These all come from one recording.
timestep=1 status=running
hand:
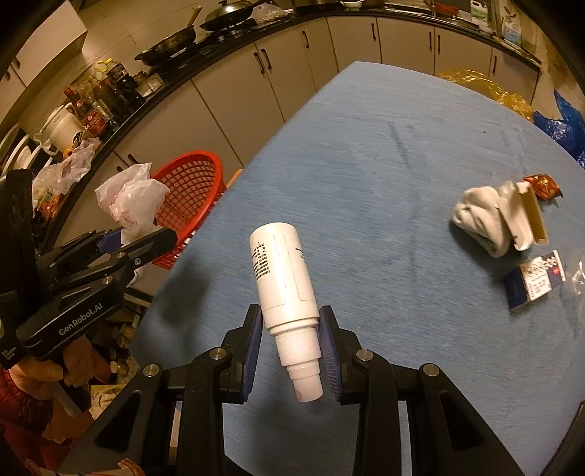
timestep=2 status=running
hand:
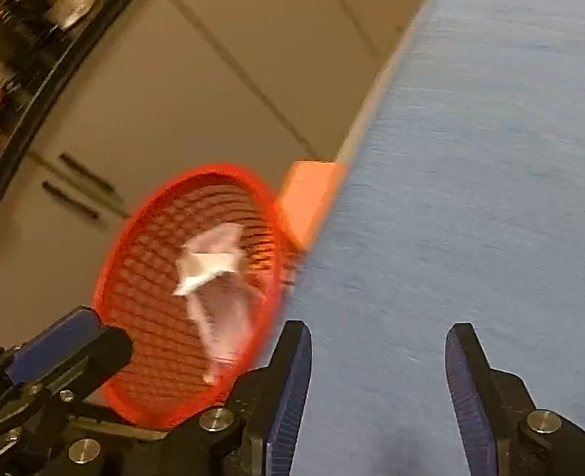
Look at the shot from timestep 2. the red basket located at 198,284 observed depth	35cm
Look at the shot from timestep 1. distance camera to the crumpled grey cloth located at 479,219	13cm
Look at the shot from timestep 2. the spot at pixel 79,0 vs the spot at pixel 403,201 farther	the spot at pixel 79,0
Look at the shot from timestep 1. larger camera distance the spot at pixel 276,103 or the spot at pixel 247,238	the spot at pixel 276,103
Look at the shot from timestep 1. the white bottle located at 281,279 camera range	10cm
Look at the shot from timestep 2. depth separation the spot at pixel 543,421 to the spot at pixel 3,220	57cm
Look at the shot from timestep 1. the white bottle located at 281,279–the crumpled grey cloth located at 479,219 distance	16cm
